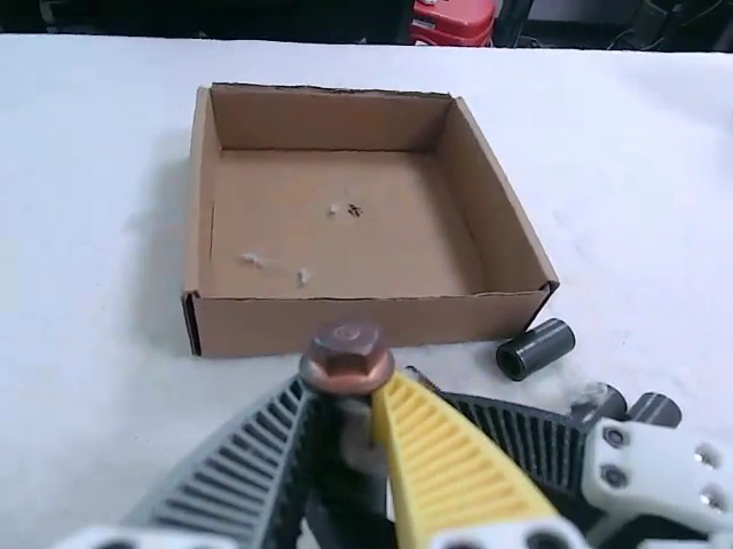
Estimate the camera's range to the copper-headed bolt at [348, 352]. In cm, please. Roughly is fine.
11 cm
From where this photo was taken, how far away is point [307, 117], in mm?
301 mm
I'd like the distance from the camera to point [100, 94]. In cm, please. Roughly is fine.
33 cm
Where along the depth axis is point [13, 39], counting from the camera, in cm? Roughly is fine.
36 cm
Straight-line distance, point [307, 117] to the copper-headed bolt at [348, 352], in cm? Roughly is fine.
22 cm
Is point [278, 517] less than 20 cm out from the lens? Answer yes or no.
Yes
